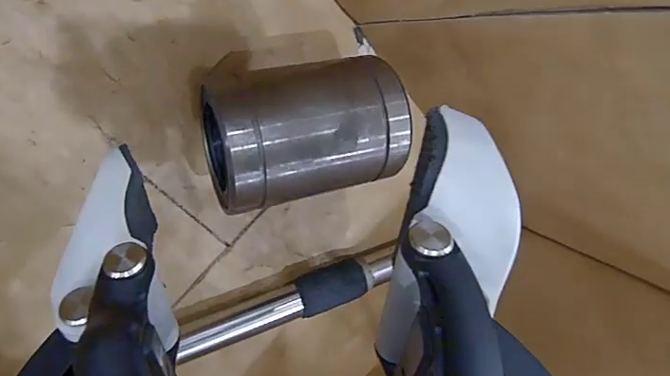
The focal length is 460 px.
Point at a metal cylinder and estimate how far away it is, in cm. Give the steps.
Location: (288, 133)
Endpoints: (299, 66), (315, 194)
Span in pixels = sqrt((315 - 299)^2 + (194 - 66)^2) = 129 px
Physical span: about 4.5 cm
Depth = focal length * physical span / span in pixels = 460 * 4.5 / 129 = 16.0 cm
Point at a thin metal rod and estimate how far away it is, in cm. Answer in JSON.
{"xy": [254, 321], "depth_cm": 19.5}
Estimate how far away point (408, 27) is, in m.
0.174
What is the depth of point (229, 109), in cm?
14.7
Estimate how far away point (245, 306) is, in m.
0.201
